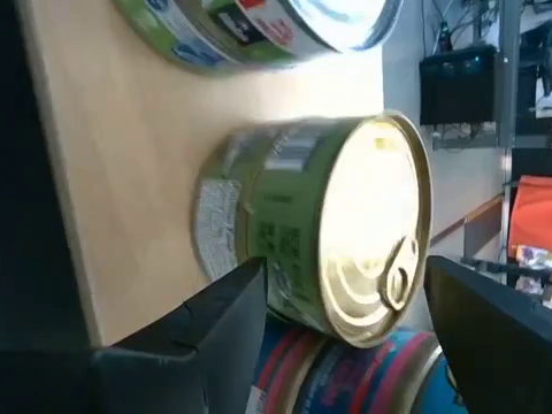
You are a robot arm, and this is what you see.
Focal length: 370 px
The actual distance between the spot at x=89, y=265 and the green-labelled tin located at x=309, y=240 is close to 0.08 m.
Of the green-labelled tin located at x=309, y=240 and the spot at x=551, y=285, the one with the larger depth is the spot at x=551, y=285.
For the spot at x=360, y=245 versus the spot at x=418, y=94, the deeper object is the spot at x=418, y=94.
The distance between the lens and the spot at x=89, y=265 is 0.13 m.
